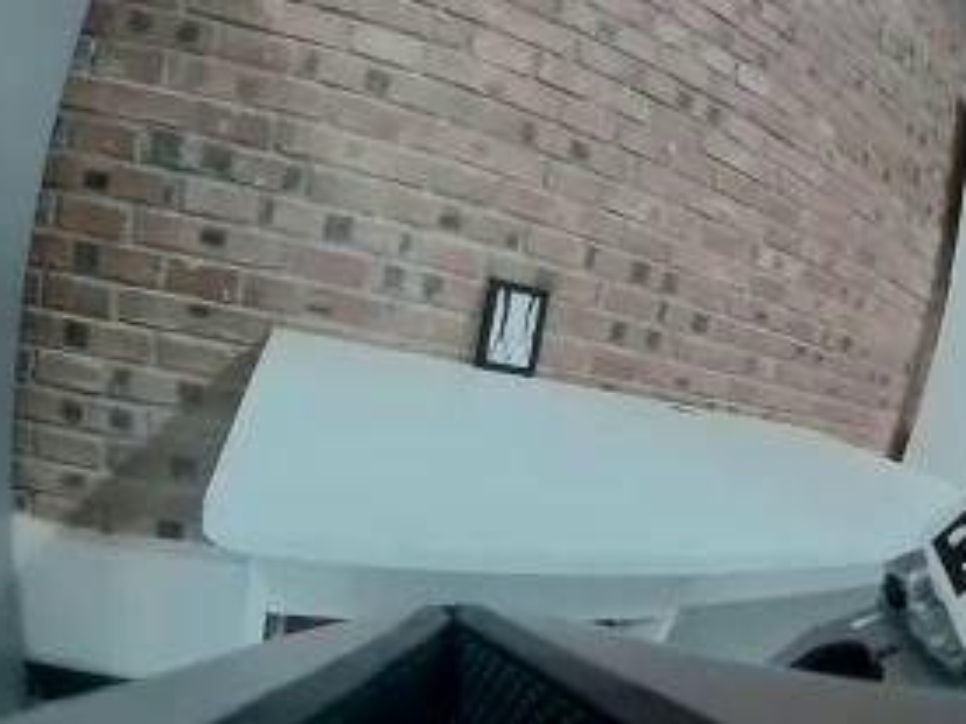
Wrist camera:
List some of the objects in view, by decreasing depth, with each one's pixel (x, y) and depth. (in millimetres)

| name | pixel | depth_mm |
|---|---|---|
| black framed picture | [509, 337] | 869 |
| white table | [355, 477] | 317 |

